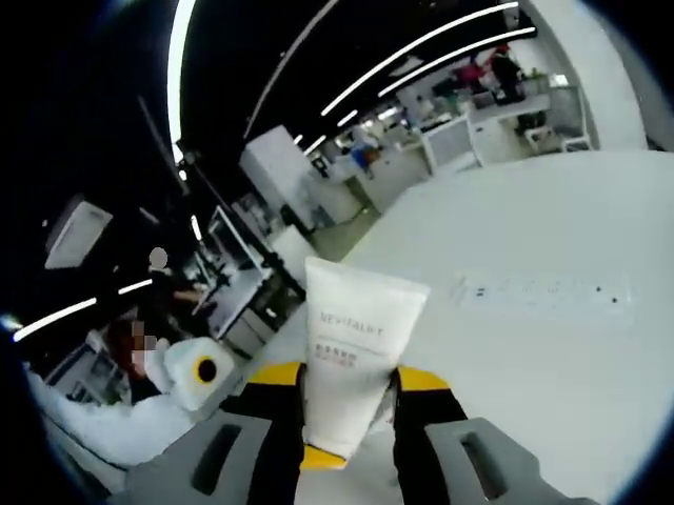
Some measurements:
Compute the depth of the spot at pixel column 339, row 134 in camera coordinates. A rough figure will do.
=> 410 centimeters
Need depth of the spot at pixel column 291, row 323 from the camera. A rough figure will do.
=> 60 centimeters
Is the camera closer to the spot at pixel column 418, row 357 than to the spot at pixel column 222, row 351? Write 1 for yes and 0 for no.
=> 0
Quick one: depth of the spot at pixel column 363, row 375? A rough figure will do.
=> 10 centimeters
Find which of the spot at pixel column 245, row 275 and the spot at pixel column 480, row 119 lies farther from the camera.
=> the spot at pixel column 480, row 119
